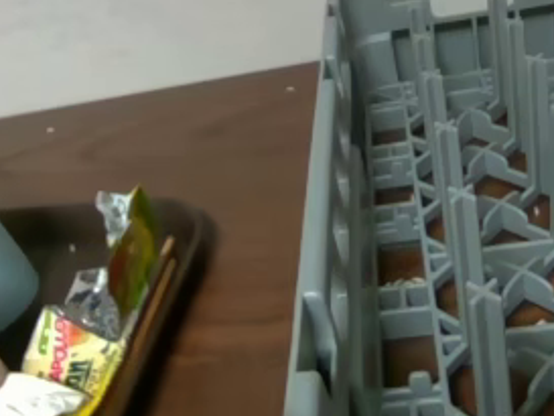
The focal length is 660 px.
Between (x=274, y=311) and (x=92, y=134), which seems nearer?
(x=274, y=311)

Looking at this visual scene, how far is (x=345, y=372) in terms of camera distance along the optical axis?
219 mm

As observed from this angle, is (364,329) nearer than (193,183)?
Yes

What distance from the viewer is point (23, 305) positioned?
39.7cm

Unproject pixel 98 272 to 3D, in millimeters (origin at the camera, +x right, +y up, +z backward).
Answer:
(-93, -33, -358)

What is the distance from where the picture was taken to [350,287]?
0.815ft

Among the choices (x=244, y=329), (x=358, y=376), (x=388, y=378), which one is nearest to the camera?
(x=358, y=376)

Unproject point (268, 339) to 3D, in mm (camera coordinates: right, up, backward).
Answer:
(-3, -65, -335)

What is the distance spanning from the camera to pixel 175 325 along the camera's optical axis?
36.1 centimetres

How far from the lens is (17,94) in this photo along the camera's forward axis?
2.145ft

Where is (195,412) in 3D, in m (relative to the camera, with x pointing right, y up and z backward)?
(-0.036, -0.091, -0.309)

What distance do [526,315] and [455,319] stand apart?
0.107 feet

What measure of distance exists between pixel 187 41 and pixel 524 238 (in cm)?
37.8

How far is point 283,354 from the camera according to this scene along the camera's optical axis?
325 millimetres

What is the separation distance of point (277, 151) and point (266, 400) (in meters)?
0.222

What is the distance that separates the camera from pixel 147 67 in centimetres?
62.4

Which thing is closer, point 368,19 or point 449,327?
point 449,327

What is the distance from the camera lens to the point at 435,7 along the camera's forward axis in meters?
0.497

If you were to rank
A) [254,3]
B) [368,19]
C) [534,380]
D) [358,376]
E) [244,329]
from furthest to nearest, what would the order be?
[254,3]
[368,19]
[244,329]
[534,380]
[358,376]

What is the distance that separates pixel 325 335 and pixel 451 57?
0.339m

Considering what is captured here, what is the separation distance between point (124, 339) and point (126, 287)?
27 mm

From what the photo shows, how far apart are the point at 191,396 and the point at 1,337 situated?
134mm

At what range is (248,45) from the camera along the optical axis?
600mm
